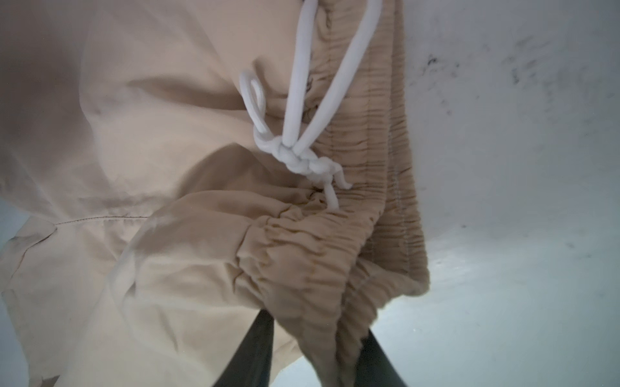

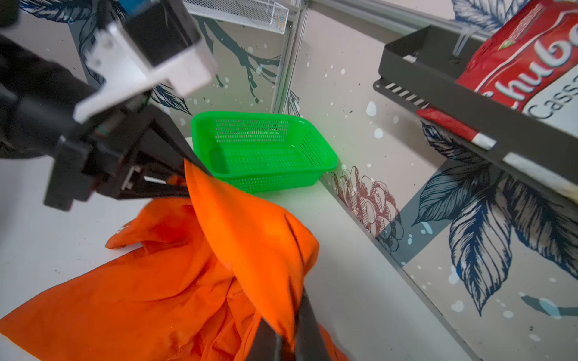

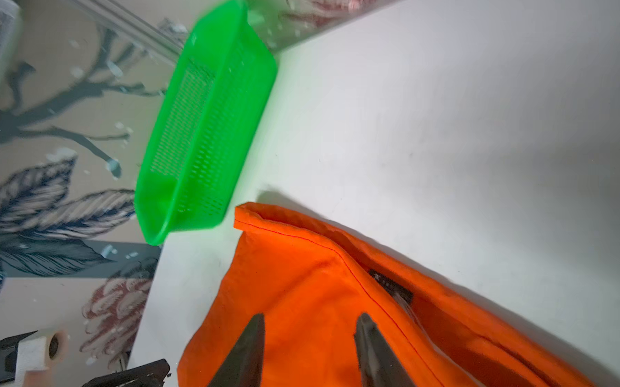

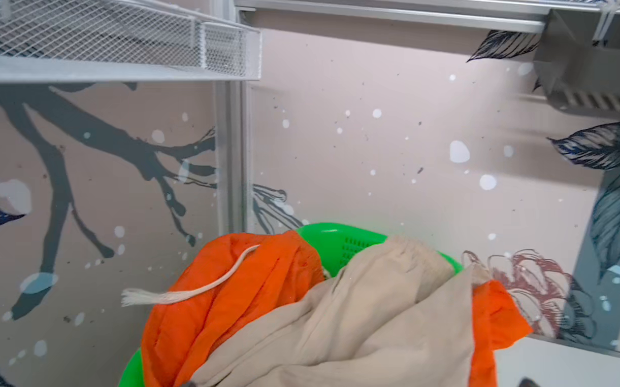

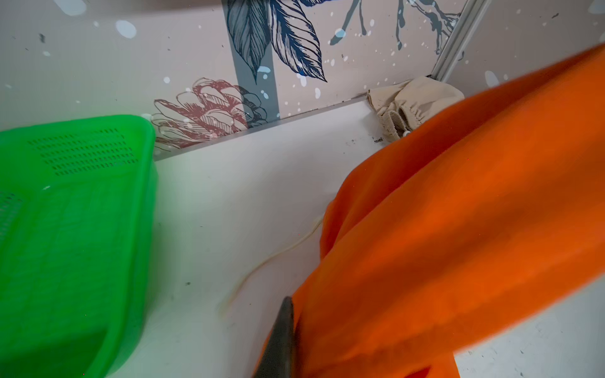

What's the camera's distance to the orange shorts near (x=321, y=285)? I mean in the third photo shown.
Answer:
The orange shorts near (x=321, y=285) sits about 0.24 m away.
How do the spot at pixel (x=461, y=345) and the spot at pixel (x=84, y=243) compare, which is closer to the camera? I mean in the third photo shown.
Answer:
The spot at pixel (x=461, y=345) is nearer the lens.
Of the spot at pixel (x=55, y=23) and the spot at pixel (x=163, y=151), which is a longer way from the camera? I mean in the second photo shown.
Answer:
The spot at pixel (x=55, y=23), by depth.
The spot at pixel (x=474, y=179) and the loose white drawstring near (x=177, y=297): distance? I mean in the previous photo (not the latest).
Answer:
That's roughly 0.42 m.
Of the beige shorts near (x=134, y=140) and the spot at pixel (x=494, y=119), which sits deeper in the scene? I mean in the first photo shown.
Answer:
It's the beige shorts near (x=134, y=140).
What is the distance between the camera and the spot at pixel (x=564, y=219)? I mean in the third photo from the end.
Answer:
Somewhere near 0.14 m.
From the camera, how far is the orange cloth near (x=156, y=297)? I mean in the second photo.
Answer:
Roughly 0.28 m.
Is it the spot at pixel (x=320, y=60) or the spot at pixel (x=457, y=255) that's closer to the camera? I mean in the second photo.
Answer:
The spot at pixel (x=457, y=255), it seems.
